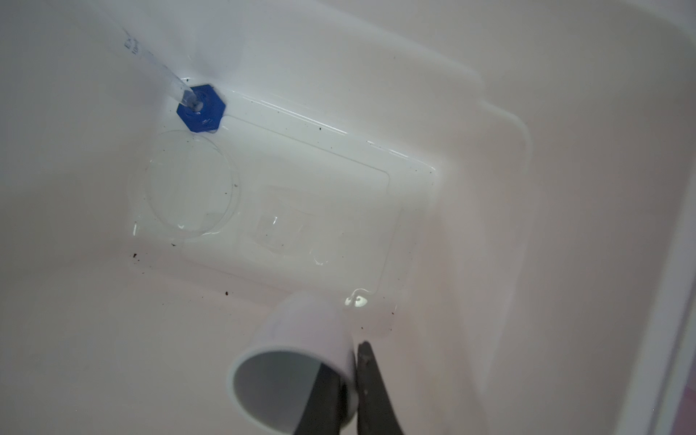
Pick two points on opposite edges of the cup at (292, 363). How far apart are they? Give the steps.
Actual size ≈ 4.2 cm
Edges: (229, 373), (354, 354)
Size in pixels = √((354 - 229)² + (373 - 354)²) = 126 px
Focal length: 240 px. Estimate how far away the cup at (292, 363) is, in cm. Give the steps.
Distance = focal length · actual size / size in pixels = 240 · 4.2 / 126 = 8.0 cm
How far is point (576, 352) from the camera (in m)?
0.100
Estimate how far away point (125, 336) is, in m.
0.169
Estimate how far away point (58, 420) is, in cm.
11.4
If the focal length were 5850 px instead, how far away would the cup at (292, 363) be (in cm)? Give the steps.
Distance = focal length · actual size / size in pixels = 5850 · 4.2 / 126 = 195.0 cm
